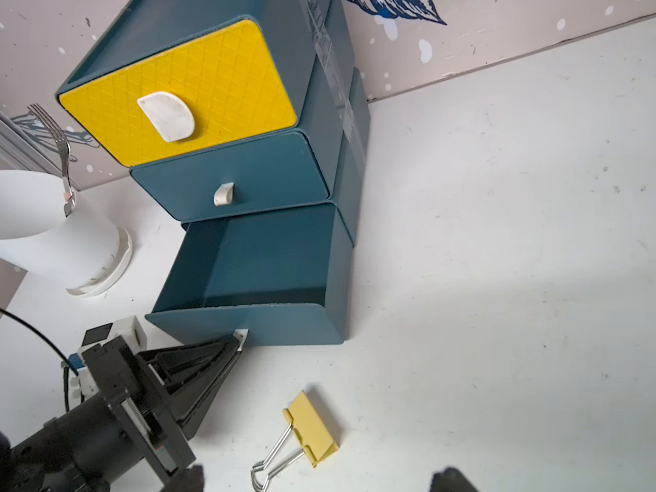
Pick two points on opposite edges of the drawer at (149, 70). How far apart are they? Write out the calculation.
Actual span ≈ 19.8 cm
Edges: (57, 93), (309, 31)
Span in pixels = √((309 − 57)² + (93 − 31)²) = 260 px
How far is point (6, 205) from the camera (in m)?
0.468
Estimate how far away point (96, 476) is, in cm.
22.8
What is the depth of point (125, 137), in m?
0.294
